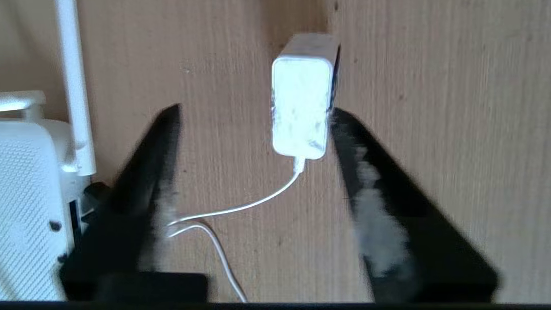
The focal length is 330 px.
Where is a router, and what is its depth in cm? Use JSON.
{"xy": [26, 156], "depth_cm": 27.7}
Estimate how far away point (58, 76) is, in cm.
28.4
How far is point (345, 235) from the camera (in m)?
0.22
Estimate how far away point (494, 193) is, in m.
0.19
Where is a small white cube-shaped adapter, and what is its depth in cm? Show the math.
Position in the image: (303, 64)
Edge pixels: (272, 91), (331, 98)
Size in the image = √((331 - 272)² + (98 - 91)²) = 59 px
True size ≈ 2.7 cm
Depth = focal length × true size / size in the image = 330 × 2.7 / 59 = 15.1 cm
